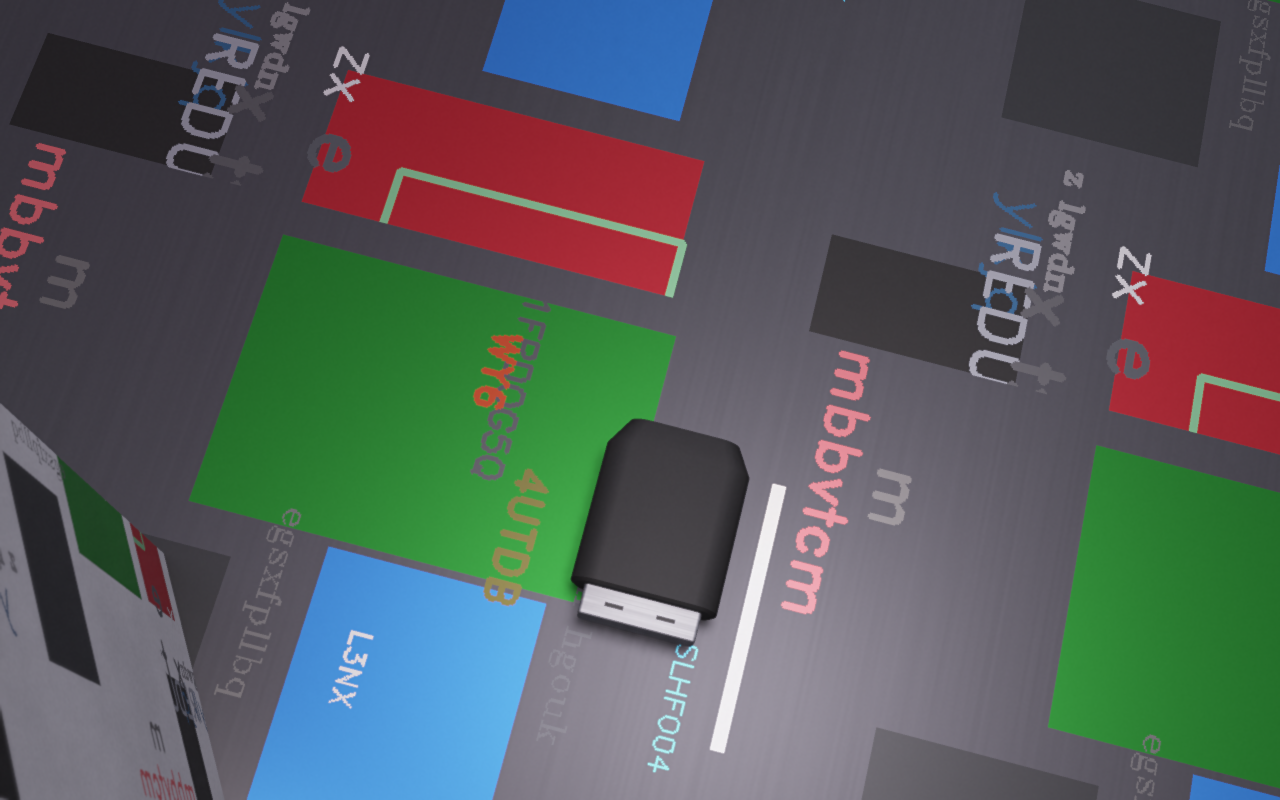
how far pixel (7, 556) from the plug at (660, 531)
Use cm. Leave out the unit.
=> 15
how far pixel (1027, 773) from pixel (160, 789)
Use cm. Leave out the unit.
=> 17
how far pixel (1116, 582) from pixel (672, 435)
Use cm. Leave out the unit.
=> 10
how far pixel (616, 435) from pixel (43, 583)
Use cm. Leave out the unit.
=> 14
How far is pixel (7, 556) from where the picture was taken (cm)? Leave out the unit.
=> 22
